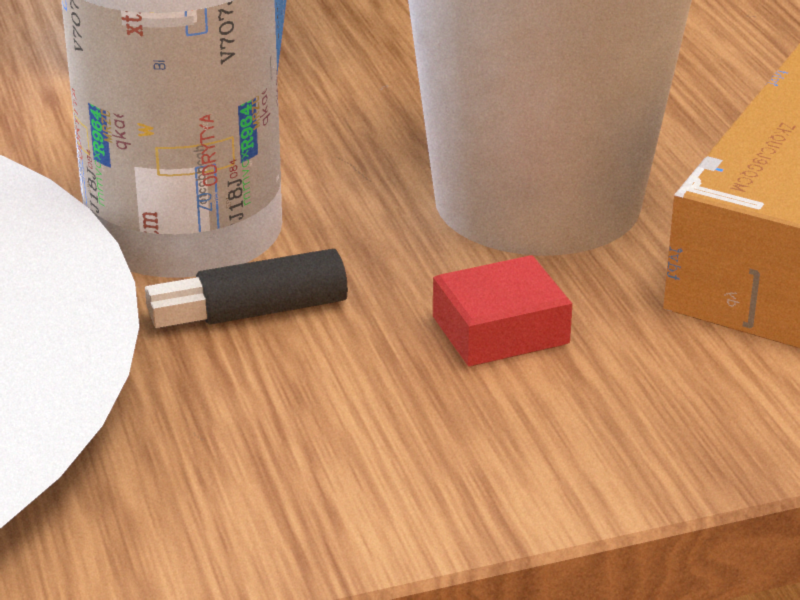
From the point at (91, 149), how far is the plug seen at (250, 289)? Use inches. 2.5 in.
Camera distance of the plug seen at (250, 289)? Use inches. 21.0 in.
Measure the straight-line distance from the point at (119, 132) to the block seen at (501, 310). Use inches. 4.7 in.
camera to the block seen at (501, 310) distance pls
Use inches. 20.4 in.
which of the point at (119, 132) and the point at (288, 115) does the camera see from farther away The point at (288, 115).
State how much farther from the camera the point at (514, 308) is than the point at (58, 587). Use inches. 2.7 in.
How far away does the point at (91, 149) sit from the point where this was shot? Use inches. 21.5 in.
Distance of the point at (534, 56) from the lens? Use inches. 20.6 in.
